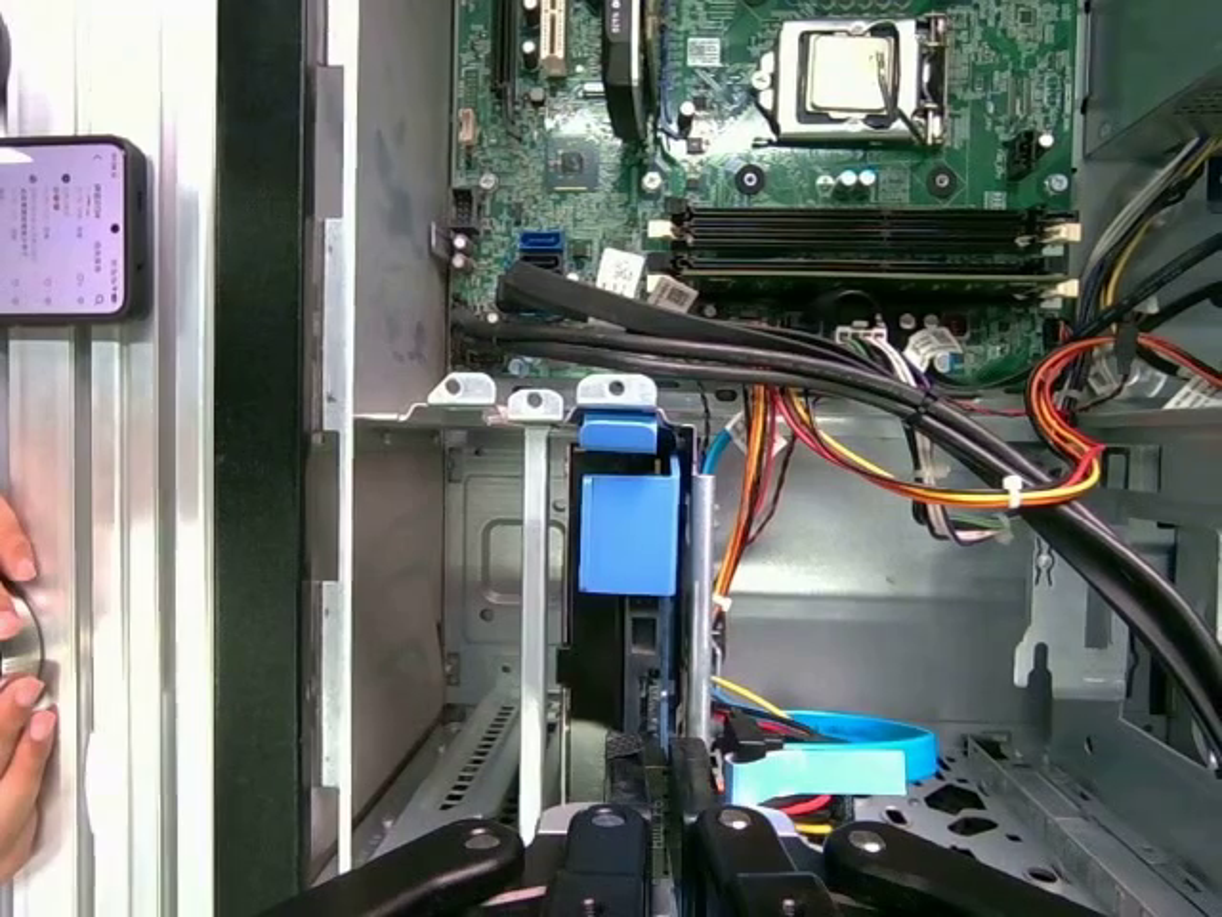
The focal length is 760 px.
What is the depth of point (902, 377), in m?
0.25
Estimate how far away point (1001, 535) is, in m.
0.28
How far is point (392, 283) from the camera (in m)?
0.25
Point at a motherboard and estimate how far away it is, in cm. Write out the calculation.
Location: (825, 167)
Edge pixels: (453, 183), (1072, 190)
Apparent span = √((1072 - 453)² + (190 - 183)²) = 619 px
Physical span ≈ 24.3 cm
Distance = focal length · physical span / apparent span = 760 · 24.3 / 619 = 29.8 cm
